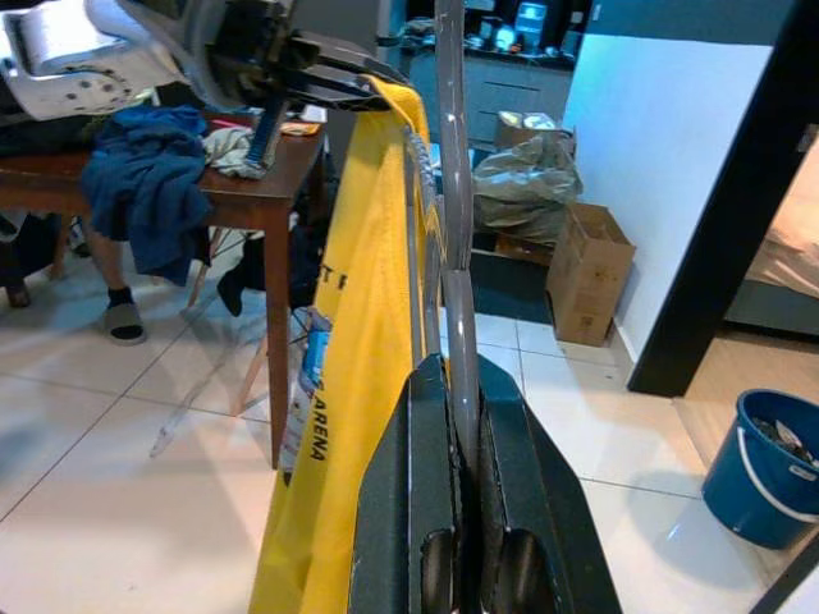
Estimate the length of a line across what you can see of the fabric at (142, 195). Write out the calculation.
Actual size ≈ 19.3 cm
Edges: (86, 195), (204, 195)
Apparent size = 204 − 86 = 118 px
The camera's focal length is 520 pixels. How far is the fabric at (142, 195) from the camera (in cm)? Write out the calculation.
Distance = focal length × actual size ÷ apparent size = 520 × 19.3 ÷ 118 = 85.1 cm
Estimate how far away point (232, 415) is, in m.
1.331
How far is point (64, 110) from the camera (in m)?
0.299
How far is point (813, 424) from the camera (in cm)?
122.9
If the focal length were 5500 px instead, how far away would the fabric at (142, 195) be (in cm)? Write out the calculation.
Distance = focal length × actual size ÷ apparent size = 5500 × 19.3 ÷ 118 = 899.6 cm
